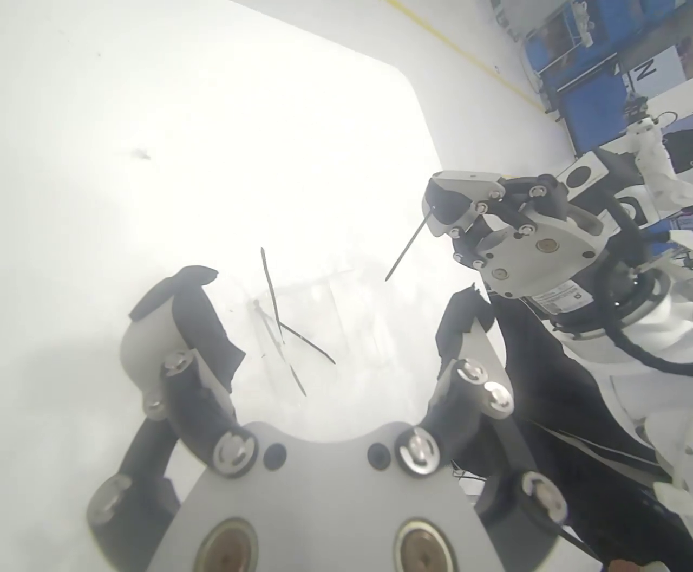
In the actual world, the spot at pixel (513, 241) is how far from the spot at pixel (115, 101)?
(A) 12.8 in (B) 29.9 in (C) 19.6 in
A
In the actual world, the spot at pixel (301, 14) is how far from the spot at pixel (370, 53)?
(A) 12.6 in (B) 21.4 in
B
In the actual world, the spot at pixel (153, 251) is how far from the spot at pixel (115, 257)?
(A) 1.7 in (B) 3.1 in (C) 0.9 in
C
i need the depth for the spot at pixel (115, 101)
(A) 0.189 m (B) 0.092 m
A
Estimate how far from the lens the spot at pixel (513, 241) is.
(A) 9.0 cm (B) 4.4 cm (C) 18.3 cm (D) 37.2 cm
C
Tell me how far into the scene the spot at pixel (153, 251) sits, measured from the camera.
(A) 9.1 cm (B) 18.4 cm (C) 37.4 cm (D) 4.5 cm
B
